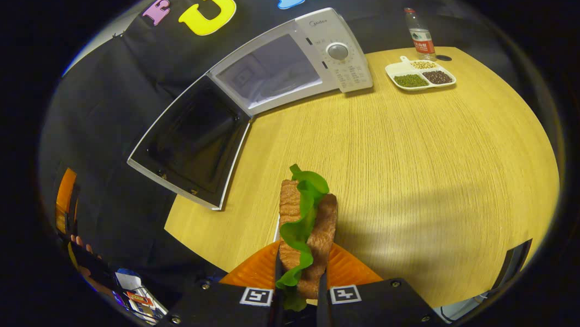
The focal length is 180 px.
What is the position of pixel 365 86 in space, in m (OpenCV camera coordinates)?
(0.163, -0.195, 0.330)

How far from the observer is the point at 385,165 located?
23.8 centimetres

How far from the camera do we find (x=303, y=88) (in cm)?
41.0

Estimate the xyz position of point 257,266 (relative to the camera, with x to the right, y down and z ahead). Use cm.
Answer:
(-2.2, 7.4, 9.4)

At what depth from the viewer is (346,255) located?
0.344 feet

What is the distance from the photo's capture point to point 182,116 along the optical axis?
338mm

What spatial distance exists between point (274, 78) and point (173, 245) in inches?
48.37

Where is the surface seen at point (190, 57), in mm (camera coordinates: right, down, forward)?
(-510, -612, 634)

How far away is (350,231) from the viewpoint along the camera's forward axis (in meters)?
0.215

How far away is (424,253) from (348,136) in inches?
9.93

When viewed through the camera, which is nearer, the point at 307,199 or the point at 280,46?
the point at 307,199

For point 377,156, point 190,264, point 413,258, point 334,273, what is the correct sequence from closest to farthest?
point 334,273, point 413,258, point 377,156, point 190,264

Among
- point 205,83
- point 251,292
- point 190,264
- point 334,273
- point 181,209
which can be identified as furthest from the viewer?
point 190,264

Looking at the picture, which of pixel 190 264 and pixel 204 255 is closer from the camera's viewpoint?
pixel 204 255

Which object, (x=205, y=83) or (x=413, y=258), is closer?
(x=413, y=258)

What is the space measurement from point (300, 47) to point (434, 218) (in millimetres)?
416

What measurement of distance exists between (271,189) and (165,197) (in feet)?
3.533

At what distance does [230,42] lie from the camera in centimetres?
58.6

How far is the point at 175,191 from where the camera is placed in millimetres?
305

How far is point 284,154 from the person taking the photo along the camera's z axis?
0.377 m

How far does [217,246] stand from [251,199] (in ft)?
0.510

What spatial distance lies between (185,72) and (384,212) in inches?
41.43

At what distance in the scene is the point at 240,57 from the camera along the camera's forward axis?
33.7 centimetres
